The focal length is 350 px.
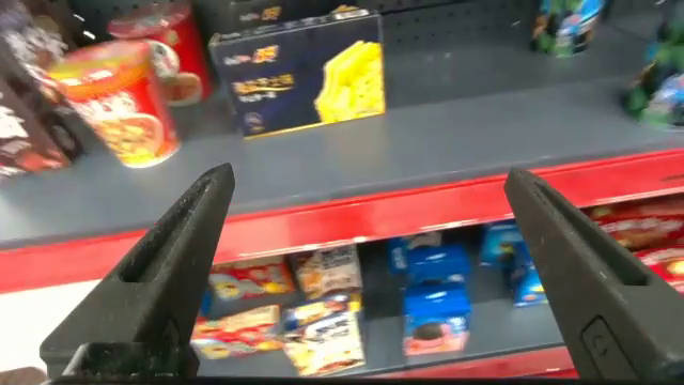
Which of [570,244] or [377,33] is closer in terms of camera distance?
[570,244]

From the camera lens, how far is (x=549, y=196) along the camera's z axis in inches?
4.05

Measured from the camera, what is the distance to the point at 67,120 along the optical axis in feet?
1.361

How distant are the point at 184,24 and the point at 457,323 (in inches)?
20.85

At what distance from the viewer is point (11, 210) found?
0.320m

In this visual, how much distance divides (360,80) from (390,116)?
0.170 ft

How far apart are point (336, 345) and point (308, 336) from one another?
52 millimetres

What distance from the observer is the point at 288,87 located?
334 mm

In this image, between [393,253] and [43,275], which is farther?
[393,253]

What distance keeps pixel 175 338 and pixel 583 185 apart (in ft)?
1.080

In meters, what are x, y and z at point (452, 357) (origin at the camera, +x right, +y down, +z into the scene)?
(0.178, 0.261, 0.558)

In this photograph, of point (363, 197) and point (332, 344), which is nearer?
point (363, 197)

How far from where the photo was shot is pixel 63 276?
11.40 inches

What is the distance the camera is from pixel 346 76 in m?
0.339

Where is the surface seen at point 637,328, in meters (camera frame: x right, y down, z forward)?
(0.057, 0.026, 0.067)

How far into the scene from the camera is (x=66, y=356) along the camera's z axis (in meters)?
0.060

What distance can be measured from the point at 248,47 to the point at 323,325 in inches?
14.45

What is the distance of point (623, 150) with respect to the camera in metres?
0.300

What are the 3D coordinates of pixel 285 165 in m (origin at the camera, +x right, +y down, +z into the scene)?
(-0.052, -0.028, 0.324)

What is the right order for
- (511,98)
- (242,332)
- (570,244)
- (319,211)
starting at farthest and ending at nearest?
(242,332) → (511,98) → (319,211) → (570,244)

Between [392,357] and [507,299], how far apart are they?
23.2 centimetres

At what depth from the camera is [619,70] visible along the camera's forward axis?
0.404 m

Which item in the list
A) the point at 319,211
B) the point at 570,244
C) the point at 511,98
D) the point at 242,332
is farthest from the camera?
the point at 242,332
